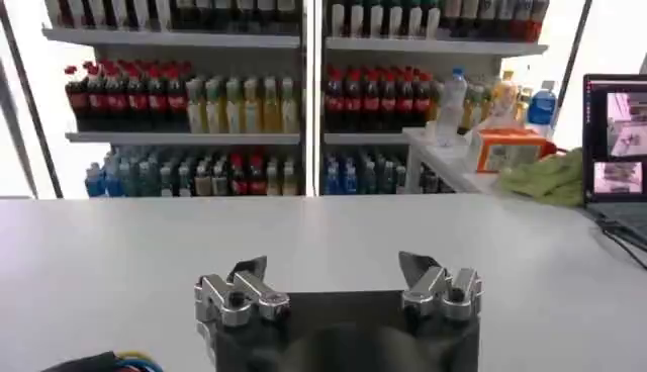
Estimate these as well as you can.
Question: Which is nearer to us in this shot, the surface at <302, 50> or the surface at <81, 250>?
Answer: surface at <81, 250>

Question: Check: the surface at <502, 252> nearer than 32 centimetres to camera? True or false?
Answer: False

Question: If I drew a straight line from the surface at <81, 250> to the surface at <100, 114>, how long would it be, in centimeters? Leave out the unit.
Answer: 103.1

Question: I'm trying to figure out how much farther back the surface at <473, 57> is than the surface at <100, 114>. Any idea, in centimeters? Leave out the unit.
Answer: 36.1

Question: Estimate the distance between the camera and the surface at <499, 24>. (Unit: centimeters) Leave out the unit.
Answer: 128.6

